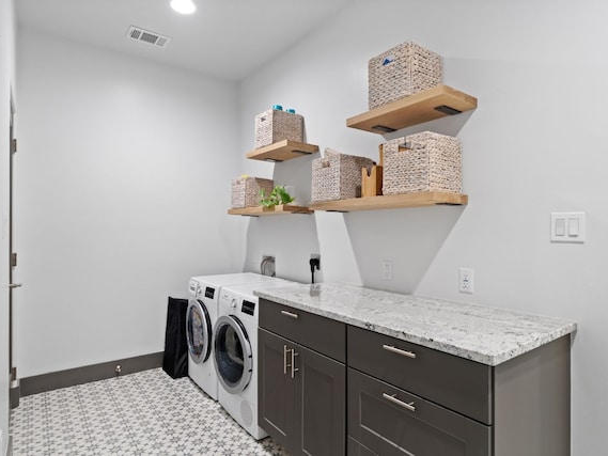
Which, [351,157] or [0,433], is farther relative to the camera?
[351,157]

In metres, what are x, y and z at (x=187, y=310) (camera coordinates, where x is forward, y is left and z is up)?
(3.25, 0.95, -0.67)

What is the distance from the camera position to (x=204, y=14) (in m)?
2.74

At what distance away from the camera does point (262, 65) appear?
357 centimetres

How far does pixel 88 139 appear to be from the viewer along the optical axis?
3.19m

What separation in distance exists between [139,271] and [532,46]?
125 inches

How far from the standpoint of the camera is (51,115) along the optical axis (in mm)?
3049

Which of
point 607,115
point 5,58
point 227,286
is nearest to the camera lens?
point 607,115

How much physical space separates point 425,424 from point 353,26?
2.36 metres

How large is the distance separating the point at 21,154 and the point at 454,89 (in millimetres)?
2964

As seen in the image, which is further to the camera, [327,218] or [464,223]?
[327,218]

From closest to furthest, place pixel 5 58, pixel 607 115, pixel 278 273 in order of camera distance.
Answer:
pixel 607 115 < pixel 5 58 < pixel 278 273

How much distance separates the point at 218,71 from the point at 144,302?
2.20 m

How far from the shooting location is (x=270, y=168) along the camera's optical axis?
3476mm

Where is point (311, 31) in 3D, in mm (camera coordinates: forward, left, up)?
(2960, -57, 1471)

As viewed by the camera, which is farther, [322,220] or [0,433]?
[322,220]

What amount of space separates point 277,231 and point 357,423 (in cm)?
197

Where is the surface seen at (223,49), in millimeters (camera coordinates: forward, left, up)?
(3262, 658, 1466)

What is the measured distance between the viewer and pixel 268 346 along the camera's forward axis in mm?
2179

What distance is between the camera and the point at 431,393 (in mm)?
1313

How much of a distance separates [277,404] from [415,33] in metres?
2.16

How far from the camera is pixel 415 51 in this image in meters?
1.90

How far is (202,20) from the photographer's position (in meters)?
2.82
